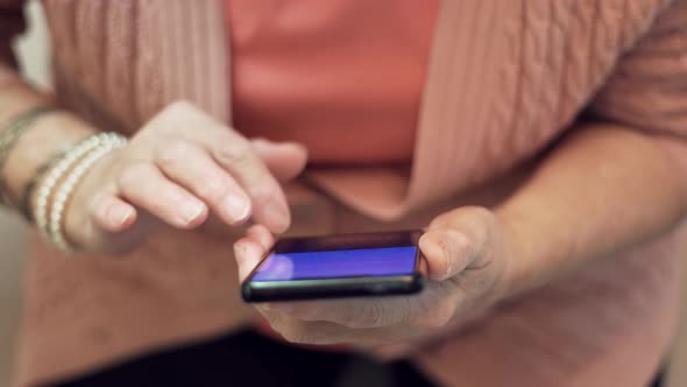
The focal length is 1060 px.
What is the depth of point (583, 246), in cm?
53.3
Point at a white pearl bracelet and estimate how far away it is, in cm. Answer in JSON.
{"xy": [69, 184], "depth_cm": 51.7}
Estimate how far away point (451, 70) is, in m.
0.531
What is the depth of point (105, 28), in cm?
54.2
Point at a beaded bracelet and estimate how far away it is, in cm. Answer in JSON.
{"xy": [71, 187], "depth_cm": 51.5}
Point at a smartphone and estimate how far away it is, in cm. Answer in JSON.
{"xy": [337, 268], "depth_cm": 39.9}
